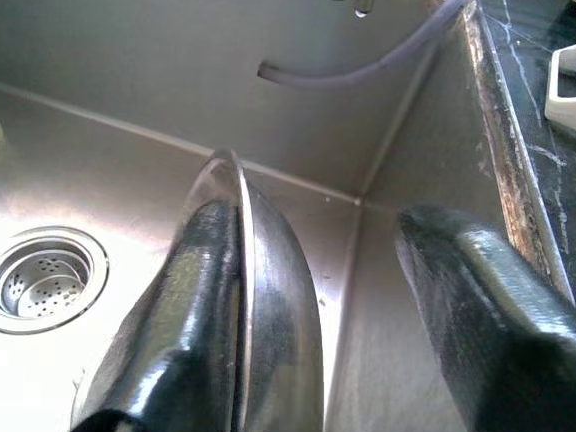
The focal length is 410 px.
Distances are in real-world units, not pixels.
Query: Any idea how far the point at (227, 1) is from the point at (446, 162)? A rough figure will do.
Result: roughly 0.25 m
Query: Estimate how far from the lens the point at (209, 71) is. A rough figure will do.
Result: roughly 0.40 m
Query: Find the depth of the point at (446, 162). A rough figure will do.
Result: roughly 0.22 m
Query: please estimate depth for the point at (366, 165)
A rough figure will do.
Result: roughly 0.43 m
